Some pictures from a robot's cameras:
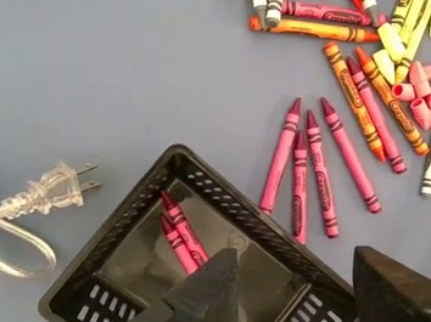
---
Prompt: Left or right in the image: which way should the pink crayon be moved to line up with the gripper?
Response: left

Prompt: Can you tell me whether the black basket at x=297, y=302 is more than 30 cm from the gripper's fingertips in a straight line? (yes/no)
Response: No

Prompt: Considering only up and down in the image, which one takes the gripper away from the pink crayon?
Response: down

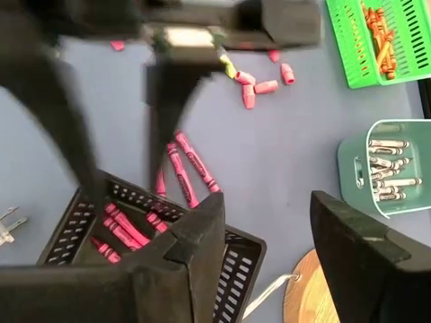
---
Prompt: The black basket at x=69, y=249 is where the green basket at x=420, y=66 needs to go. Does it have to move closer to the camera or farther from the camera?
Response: closer

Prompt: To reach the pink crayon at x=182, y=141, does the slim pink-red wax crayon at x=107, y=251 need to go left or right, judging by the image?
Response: right

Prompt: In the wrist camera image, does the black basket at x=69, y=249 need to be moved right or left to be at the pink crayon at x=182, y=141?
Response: right

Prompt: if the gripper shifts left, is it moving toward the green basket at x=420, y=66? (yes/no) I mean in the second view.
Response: No

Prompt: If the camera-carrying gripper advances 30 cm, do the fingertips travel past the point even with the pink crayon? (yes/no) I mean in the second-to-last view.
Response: Yes

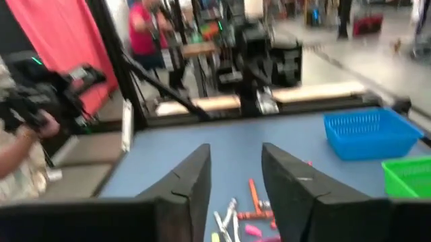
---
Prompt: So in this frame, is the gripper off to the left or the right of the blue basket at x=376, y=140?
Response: left

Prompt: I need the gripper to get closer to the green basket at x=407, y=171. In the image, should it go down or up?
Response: down

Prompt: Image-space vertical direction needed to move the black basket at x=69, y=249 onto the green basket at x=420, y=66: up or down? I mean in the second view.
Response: up

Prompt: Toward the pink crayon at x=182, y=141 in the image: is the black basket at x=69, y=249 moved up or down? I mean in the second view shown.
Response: up

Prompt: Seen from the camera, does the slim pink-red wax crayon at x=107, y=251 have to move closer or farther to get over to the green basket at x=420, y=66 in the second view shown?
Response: farther

